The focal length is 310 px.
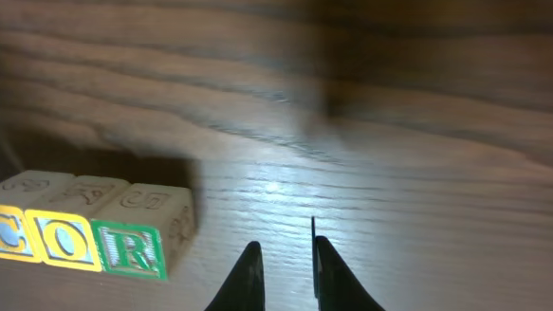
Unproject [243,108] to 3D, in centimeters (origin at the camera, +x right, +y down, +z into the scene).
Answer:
(-1.3, -1.9, 12.5)

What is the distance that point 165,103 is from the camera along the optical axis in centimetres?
13.1

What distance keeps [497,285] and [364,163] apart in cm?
8.6

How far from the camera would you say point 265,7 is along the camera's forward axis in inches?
4.29

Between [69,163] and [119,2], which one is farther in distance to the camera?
[69,163]

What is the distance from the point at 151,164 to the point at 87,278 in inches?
3.85

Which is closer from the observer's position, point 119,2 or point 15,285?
point 119,2

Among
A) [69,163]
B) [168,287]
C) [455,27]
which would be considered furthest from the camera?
[168,287]

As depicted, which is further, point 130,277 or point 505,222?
point 130,277

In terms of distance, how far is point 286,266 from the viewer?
15.5 cm

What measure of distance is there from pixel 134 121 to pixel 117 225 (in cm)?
4.5

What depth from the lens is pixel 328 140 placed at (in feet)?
0.409

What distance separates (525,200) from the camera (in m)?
0.120

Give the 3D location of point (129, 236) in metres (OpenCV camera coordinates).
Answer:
(-0.059, 0.032, 0.123)

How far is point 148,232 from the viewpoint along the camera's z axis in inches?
4.75

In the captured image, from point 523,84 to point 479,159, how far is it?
30 mm

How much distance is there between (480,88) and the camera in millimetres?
107

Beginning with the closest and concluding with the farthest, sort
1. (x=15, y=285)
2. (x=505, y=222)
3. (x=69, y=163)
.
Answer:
(x=505, y=222), (x=69, y=163), (x=15, y=285)

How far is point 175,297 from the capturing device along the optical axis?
17.8 cm

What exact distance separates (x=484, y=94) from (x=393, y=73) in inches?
1.30

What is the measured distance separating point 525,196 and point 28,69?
21.5 centimetres

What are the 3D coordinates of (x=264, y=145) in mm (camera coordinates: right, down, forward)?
(-5, -4, 130)

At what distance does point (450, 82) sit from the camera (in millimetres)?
108
